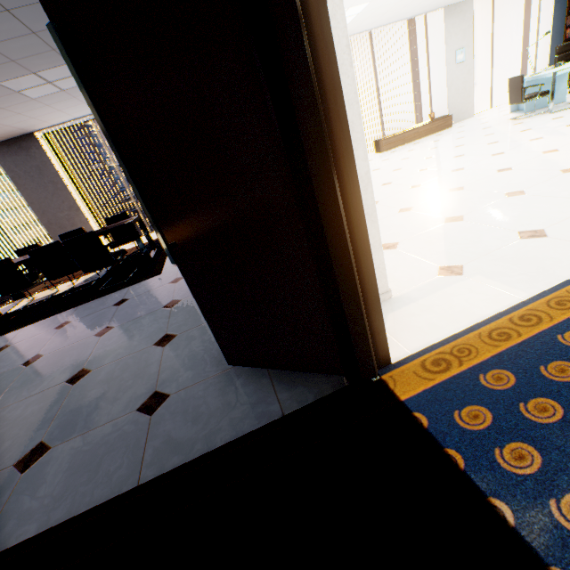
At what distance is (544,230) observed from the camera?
220cm

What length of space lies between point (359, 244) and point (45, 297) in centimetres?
618

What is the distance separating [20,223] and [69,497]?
80.6 meters

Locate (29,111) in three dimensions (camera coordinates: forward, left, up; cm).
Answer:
(527, 472, 320)

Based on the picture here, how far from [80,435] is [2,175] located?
8579 centimetres

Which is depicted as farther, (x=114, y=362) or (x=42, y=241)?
(x=42, y=241)

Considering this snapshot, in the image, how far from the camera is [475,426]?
44.0 inches

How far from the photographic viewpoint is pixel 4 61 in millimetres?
3492

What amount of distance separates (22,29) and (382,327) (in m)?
4.70

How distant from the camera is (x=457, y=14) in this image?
8.04m

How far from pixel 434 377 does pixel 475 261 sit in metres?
1.20

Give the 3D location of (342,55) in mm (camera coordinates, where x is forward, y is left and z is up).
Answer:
(1404, -283, 1130)

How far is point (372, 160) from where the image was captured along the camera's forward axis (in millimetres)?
7672

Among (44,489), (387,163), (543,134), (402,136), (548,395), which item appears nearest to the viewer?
(548,395)

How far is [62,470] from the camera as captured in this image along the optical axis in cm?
156

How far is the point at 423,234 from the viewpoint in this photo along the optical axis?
2773 mm

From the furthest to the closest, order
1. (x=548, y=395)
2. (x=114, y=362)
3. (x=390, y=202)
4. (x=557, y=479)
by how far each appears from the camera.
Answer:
(x=390, y=202) > (x=114, y=362) > (x=548, y=395) > (x=557, y=479)

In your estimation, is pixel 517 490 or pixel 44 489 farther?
pixel 44 489

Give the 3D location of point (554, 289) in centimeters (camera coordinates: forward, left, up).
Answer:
(162, -153, -3)

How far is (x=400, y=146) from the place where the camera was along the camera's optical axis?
27.7 ft

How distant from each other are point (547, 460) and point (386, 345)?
2.22ft

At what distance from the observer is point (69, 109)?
5.88m

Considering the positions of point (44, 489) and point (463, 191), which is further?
point (463, 191)
